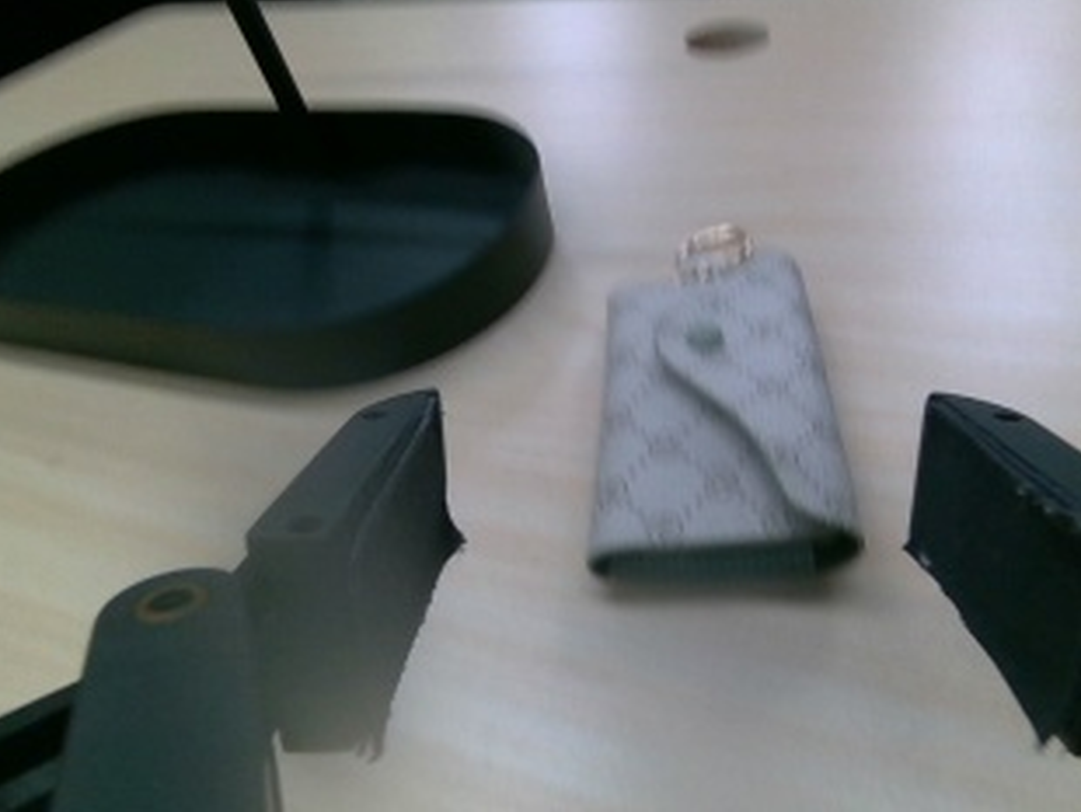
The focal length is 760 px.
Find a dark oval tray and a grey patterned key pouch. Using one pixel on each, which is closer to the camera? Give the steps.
Dark oval tray: pixel (252, 245), depth ≈ 33.4 cm
Grey patterned key pouch: pixel (723, 507), depth ≈ 18.2 cm
Depths: 18.2 < 33.4
Closer to the camera: grey patterned key pouch
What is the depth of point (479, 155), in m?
0.34
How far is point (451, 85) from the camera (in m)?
0.43
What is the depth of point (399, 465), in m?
0.08
